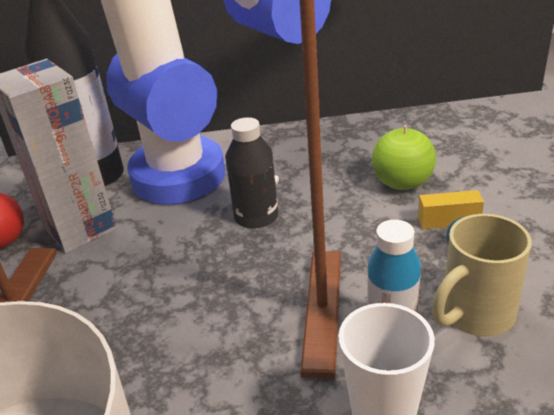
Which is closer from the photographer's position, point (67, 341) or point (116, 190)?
point (67, 341)

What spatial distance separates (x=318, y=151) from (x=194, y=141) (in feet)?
1.013

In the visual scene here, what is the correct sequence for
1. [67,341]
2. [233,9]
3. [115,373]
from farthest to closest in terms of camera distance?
[233,9], [67,341], [115,373]

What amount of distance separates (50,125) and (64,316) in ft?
0.792

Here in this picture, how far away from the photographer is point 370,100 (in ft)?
3.796

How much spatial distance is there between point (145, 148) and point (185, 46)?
1.159ft

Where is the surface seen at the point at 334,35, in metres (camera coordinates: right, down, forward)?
(0.099, -0.296, 1.076)

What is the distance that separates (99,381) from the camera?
504 mm

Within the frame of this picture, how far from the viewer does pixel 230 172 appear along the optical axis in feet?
2.261

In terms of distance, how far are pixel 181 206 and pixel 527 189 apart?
415 mm

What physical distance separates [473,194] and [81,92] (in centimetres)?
46.8

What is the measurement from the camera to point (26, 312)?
486 mm

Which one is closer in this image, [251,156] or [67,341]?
[67,341]

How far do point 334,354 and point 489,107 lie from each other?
52.2 cm

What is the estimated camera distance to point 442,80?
115.0 cm

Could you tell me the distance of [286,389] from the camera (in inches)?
21.15

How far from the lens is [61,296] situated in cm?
65.6

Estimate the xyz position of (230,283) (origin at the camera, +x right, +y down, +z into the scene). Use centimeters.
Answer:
(-4.8, 7.9, 65.1)

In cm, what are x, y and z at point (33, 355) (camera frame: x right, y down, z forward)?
(-20.0, 12.2, 51.4)

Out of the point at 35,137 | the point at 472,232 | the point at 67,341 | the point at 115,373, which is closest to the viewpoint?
the point at 115,373

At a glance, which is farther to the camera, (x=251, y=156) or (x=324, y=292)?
(x=251, y=156)

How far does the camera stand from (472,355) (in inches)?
21.67

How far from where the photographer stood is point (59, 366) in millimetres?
518
